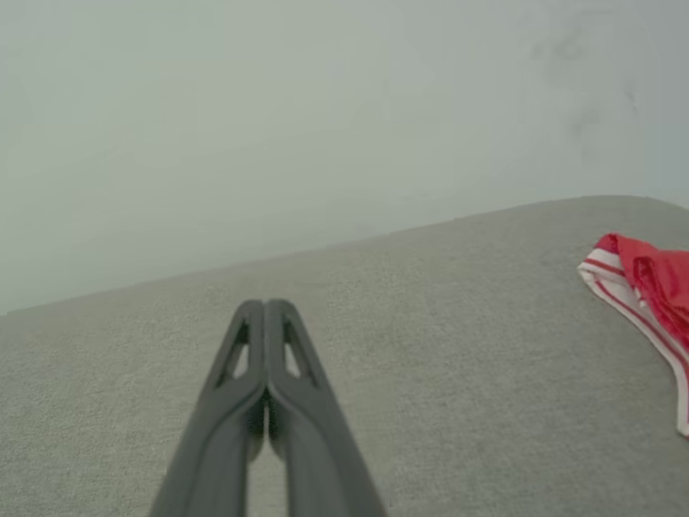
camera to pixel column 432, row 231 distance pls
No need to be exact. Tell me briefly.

The camera sees pixel column 432, row 231 at a depth of 49 cm.

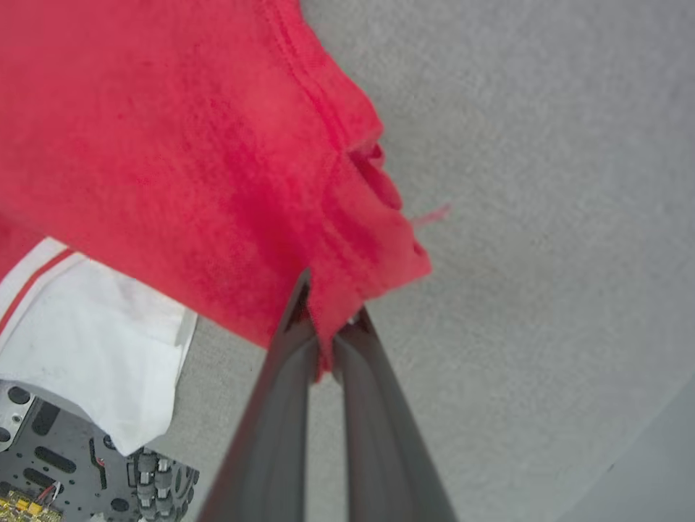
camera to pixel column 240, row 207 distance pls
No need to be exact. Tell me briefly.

The camera sees pixel column 240, row 207 at a depth of 18 cm.

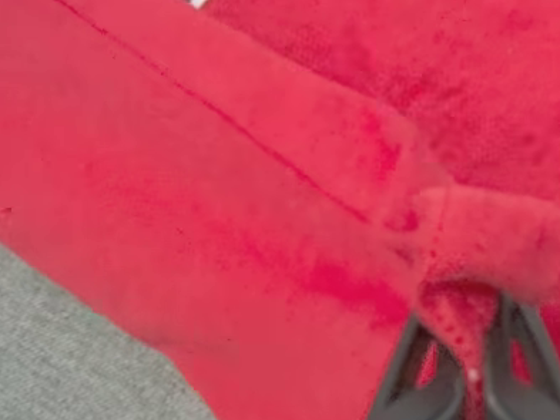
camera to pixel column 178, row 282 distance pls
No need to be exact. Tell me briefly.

The camera sees pixel column 178, row 282 at a depth of 17 cm.

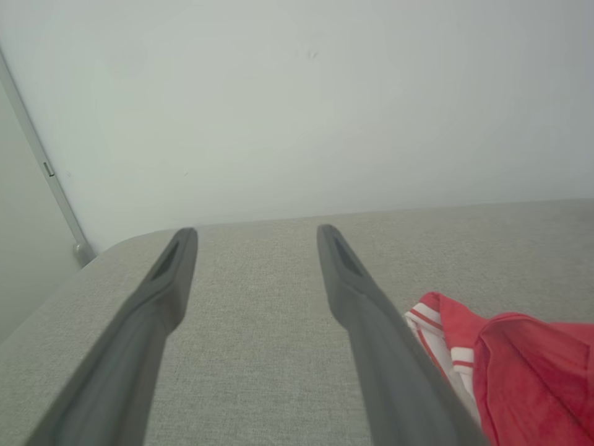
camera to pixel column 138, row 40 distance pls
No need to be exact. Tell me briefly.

The camera sees pixel column 138, row 40 at a depth of 56 cm.

